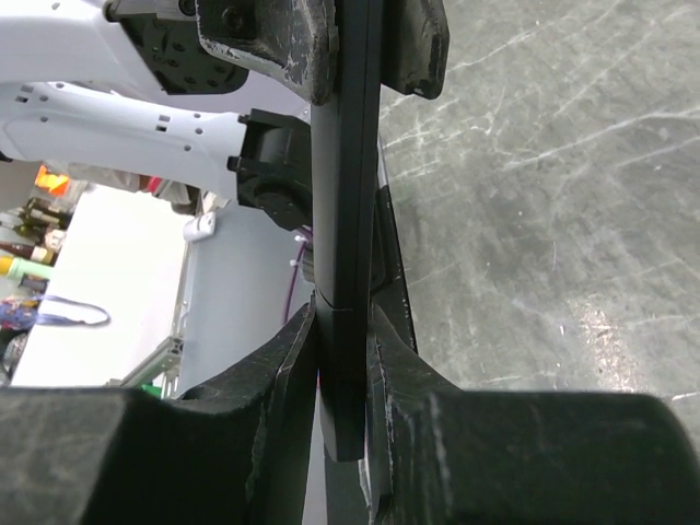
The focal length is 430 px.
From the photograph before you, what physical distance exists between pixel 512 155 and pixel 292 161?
0.596ft

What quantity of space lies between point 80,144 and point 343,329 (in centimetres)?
34.2

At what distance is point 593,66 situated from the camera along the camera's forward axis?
0.315 m

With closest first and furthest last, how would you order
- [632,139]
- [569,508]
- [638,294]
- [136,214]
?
[569,508] < [638,294] < [632,139] < [136,214]

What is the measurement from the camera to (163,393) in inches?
29.72

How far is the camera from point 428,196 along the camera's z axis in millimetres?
405

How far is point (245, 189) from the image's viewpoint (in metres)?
0.370

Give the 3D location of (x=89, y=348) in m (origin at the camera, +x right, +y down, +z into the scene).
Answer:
(-1.309, 0.430, 2.075)

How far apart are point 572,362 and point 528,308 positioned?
1.80 inches

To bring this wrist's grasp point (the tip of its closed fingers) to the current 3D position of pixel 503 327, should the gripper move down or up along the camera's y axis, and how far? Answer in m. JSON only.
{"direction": "down", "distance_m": 0.029}

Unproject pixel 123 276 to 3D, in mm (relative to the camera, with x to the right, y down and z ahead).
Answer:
(-1240, 85, 2257)

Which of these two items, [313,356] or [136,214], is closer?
[313,356]

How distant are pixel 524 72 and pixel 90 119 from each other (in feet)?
1.180

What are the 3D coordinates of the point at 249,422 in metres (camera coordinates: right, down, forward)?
(-0.016, 0.023, 0.062)

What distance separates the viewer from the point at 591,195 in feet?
0.929

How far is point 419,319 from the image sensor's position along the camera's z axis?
14.22 inches

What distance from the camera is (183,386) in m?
0.699

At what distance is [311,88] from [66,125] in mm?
350

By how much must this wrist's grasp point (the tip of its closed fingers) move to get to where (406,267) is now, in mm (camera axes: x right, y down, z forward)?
(49, -12, 246)

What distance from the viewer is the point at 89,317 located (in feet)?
6.963

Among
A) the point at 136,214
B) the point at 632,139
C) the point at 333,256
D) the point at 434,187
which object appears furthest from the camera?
the point at 136,214

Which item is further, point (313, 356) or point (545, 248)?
point (545, 248)

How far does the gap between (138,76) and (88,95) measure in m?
0.124

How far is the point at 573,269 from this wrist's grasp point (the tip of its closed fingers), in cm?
19.2

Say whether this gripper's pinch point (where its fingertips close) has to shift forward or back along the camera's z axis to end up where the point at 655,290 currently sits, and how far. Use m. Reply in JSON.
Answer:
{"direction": "forward", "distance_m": 0.087}

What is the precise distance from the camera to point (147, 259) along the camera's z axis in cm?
232.8

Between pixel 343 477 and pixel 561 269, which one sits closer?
pixel 561 269
